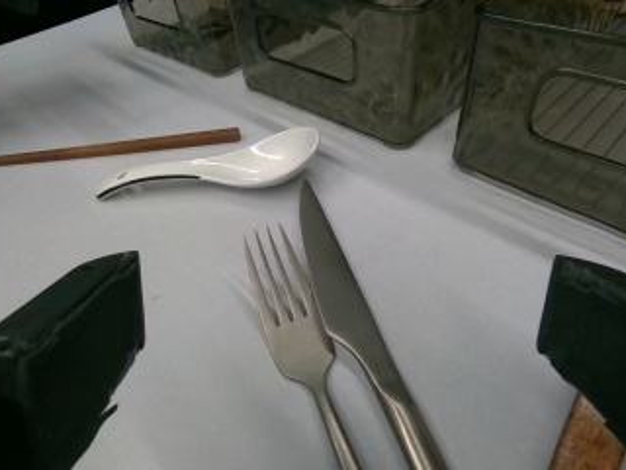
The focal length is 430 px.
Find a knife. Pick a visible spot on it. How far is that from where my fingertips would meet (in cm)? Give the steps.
Where the fingertips would meet: at (330, 260), depth ≈ 11.2 cm
Knife: at (353, 329), depth ≈ 16.3 cm
Forward = object depth − fingertip depth = 16.3 − 11.2 = 5.1 cm
Right of the fingertips ≈ 1.3 cm
Down from the fingertips ≈ 3.0 cm
Total distance = √(forward² + right² + down²) = √(5.1² + 1.3² + 3.0²) = 6.1 cm
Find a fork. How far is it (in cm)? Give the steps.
Position in the image: (302, 347)
Edges: (274, 362), (329, 341)
Size in pixels = √((329 − 274)² + (362 − 341)²) = 59 px
Real size ≈ 2.2 cm
Distance = focal length × real size / size in pixels = 430 × 2.2 / 59 = 16.0 cm
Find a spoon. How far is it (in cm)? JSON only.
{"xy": [265, 163], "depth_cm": 23.0}
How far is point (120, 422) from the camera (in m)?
0.15
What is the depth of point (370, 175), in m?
0.23
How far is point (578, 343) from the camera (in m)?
0.08
